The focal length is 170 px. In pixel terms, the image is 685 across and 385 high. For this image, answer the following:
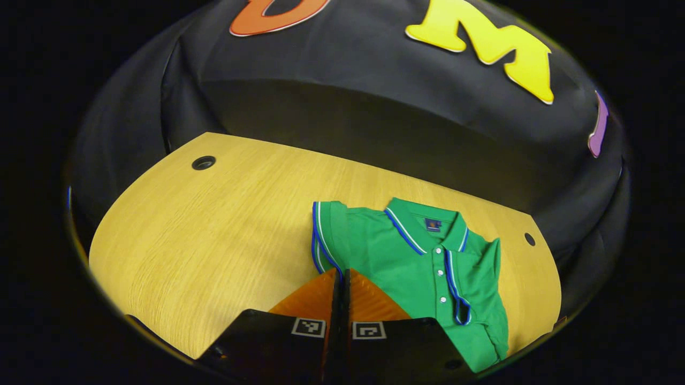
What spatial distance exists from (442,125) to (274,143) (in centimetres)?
36.9

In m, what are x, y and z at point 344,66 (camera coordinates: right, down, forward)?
(0.005, -0.248, 0.213)

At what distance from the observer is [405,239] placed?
0.24 metres

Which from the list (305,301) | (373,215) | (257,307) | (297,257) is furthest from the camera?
(373,215)

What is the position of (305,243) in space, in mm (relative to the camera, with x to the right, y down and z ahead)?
(-47, 71, 212)

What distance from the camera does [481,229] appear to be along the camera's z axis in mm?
296

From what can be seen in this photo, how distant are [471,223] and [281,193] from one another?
1.320 ft

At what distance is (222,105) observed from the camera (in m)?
0.27

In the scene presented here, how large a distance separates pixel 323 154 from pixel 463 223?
0.34 m

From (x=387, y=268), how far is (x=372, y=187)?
0.18 metres

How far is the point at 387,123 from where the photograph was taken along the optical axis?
11.27 inches

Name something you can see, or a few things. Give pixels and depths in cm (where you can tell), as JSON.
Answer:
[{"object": "green polo shirt", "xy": [396, 256], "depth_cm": 21.1}, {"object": "wooden table", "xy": [213, 229]}]

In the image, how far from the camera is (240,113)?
0.29 meters

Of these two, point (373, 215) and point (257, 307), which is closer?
point (257, 307)

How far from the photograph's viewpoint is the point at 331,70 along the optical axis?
8.71 inches

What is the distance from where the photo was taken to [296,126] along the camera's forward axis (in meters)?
0.31

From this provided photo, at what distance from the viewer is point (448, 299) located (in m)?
0.16

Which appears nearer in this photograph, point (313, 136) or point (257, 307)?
point (257, 307)
